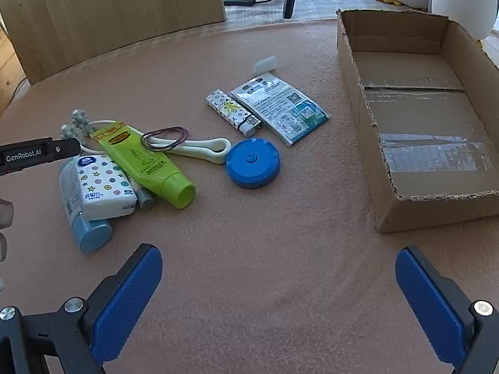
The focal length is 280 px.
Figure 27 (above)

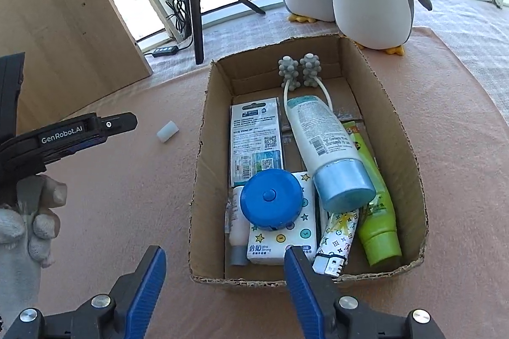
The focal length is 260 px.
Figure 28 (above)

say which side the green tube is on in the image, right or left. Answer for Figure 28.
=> right
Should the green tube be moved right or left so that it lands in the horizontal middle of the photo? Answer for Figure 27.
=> right
